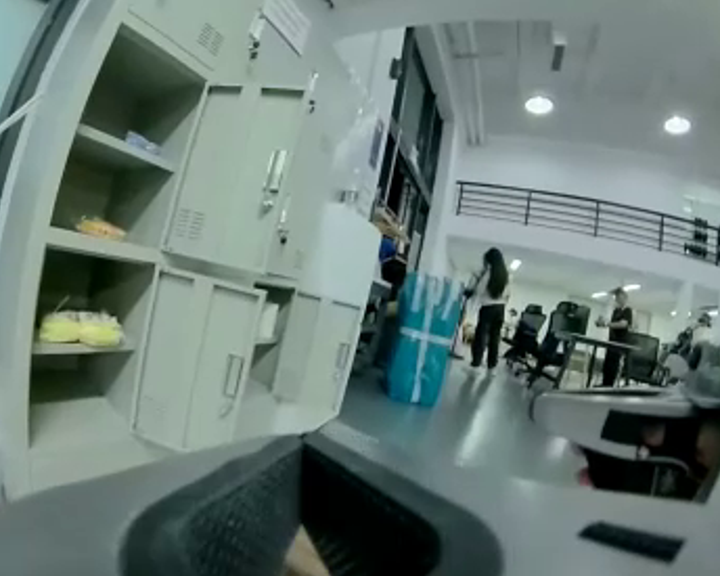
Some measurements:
<question>Along the viewing direction, how far away is the lockers at (x=222, y=200)? No need to be exact. Tell me briefly.</question>
<answer>About 0.6 metres.</answer>
<question>checking depth order, the spot at pixel (x=369, y=218) or the spot at pixel (x=139, y=495) nearer the camera? Tell me briefly.</question>
<answer>I'd say the spot at pixel (x=139, y=495).</answer>
<question>In this image, which is closer: the spot at pixel (x=199, y=271) or the spot at pixel (x=438, y=260)? Tell me briefly.</question>
<answer>The closer one is the spot at pixel (x=199, y=271).</answer>
<question>Which is nearer to us in this shot, the spot at pixel (x=453, y=223) or the spot at pixel (x=559, y=329)? Tell me briefly.</question>
<answer>The spot at pixel (x=559, y=329) is closer.</answer>
<question>Distance, the lockers at (x=222, y=200) to the spot at pixel (x=199, y=271)? No need to be exact. Tell me briefly.</question>
<answer>I'd say 0.2 metres.</answer>
<question>Calculate the distance from the spot at pixel (x=438, y=260) to the spot at pixel (x=453, y=223). No need to be exact. Tell me briefly.</question>
<answer>Straight line: 1.1 metres.</answer>
<question>How far back from the lens is the spot at pixel (x=438, y=30)? No need to be exact. Tell me briefly.</question>
<answer>4.0 metres from the camera.</answer>
